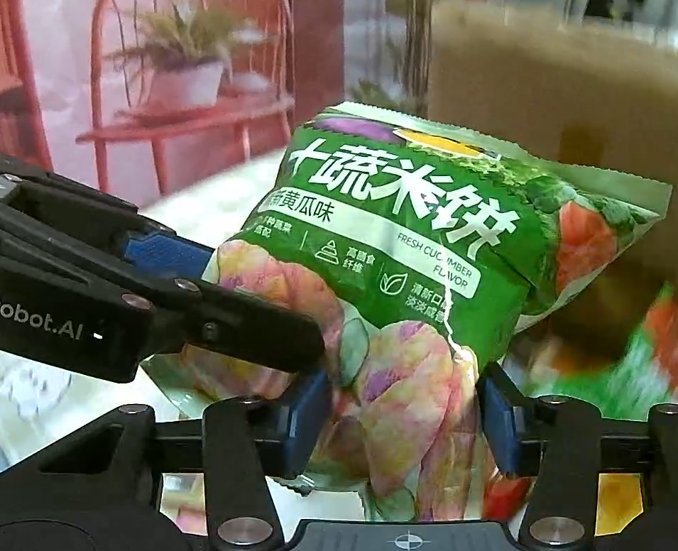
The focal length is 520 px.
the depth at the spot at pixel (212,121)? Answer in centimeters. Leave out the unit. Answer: 107.1
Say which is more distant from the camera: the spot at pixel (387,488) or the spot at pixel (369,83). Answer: spot at pixel (369,83)
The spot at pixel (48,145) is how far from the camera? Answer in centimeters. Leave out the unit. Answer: 94.3
